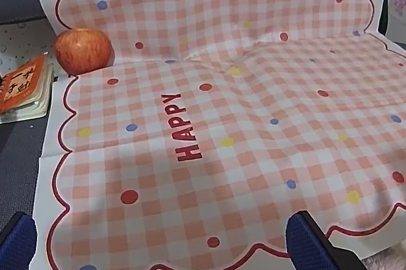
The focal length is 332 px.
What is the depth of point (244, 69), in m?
0.43
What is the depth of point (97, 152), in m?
0.33
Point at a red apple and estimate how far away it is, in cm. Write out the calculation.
Position in the image: (84, 51)
Opposite edges: (56, 58), (110, 41)
Size in the image = √((110 - 56)² + (58 - 41)²) = 57 px
Actual size ≈ 8.1 cm
Depth = focal length · actual size / size in the image = 332 · 8.1 / 57 = 47.2 cm
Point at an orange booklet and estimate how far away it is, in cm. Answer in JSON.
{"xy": [23, 85], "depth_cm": 40.1}
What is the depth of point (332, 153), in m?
0.29
